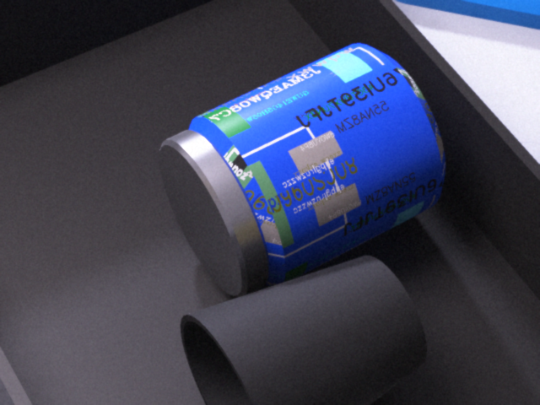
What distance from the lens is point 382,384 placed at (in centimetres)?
55.6

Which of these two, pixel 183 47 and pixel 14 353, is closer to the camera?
pixel 14 353

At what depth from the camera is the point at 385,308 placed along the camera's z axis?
55.2 centimetres

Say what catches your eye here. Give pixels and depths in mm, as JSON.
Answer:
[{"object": "jar", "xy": [304, 169], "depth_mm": 575}]

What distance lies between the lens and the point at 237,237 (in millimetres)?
568

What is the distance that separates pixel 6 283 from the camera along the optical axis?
632mm

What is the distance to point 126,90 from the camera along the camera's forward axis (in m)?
0.707

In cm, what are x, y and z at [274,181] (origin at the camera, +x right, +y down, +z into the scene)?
(0.2, -0.9, 57.0)

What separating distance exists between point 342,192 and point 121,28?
206mm

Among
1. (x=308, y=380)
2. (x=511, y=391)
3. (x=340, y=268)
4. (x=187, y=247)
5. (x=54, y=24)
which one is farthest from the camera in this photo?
(x=54, y=24)

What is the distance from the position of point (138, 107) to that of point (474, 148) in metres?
0.187

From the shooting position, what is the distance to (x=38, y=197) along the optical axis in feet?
2.176

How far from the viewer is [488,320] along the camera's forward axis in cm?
62.9

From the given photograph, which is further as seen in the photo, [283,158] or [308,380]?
[283,158]

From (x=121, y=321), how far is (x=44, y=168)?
0.339ft

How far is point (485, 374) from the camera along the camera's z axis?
0.611 m

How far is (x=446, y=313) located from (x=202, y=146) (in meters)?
0.150

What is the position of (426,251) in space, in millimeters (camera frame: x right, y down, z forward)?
(79, 25, 651)
